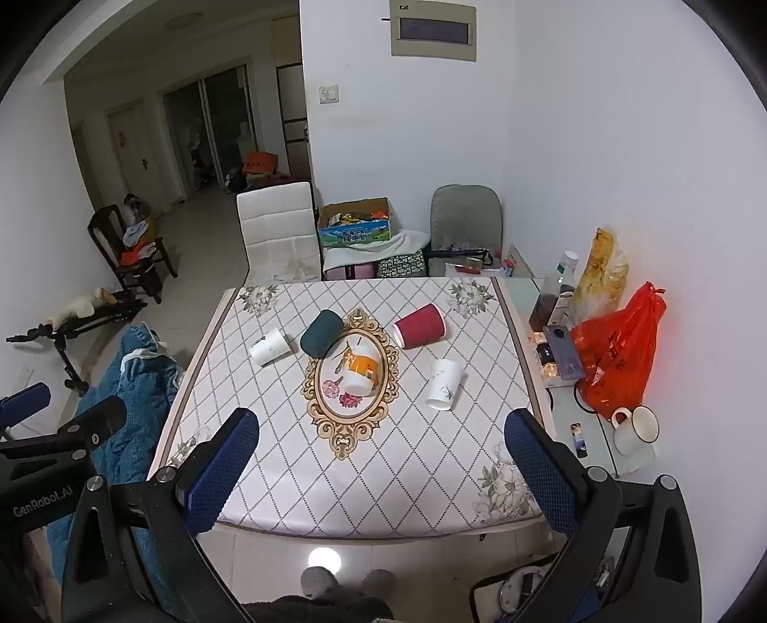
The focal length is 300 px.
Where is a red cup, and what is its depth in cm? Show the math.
Location: (424, 325)
Opposite edges: (411, 313), (427, 343)
Span in the image = √((427 − 411)² + (343 − 313)²) = 34 px
True span ≈ 8.0 cm
Distance = focal length × true span ÷ span in the image = 300 × 8.0 ÷ 34 = 70.6 cm
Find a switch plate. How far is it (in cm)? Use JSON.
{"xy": [329, 94], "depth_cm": 104.1}
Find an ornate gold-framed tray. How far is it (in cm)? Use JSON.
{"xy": [347, 420], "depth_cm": 58.8}
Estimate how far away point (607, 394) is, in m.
0.51
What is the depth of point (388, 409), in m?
0.60
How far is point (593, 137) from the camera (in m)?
0.57
